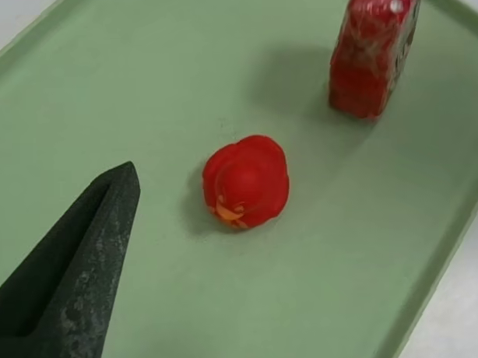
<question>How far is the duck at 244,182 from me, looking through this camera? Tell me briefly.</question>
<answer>The z-distance from the camera to the duck at 244,182 is 24.1cm.</answer>
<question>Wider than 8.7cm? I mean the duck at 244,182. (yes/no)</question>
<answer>no</answer>
